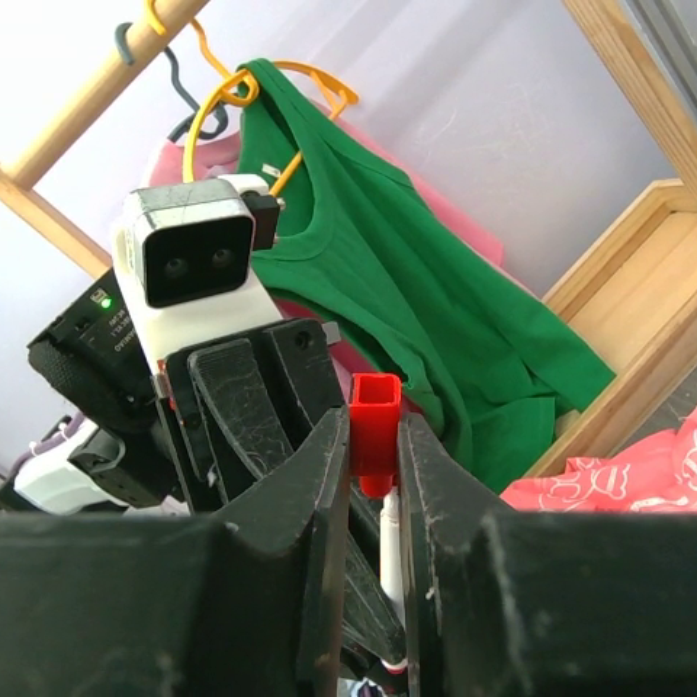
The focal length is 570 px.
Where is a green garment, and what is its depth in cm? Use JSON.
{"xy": [492, 366], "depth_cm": 64.5}
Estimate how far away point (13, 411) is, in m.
0.70
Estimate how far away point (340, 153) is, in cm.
56.8
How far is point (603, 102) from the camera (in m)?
0.77
